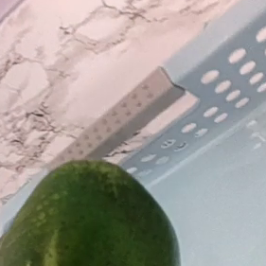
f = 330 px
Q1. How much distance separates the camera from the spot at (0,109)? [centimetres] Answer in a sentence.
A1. In camera coordinates, the spot at (0,109) has a depth of 33.8 centimetres.

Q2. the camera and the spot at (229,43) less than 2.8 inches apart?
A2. No

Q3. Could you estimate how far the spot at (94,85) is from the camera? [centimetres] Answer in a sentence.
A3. The range from the camera to the spot at (94,85) is 26.4 centimetres.

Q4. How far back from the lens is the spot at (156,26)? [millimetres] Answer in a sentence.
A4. From where the picture was taken, the spot at (156,26) is about 235 millimetres away.

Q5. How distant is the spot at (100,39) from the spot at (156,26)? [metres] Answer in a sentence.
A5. Measured in 3D, the distance from the spot at (156,26) to the spot at (100,39) is 0.053 metres.

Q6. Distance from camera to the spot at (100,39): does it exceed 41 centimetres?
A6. No

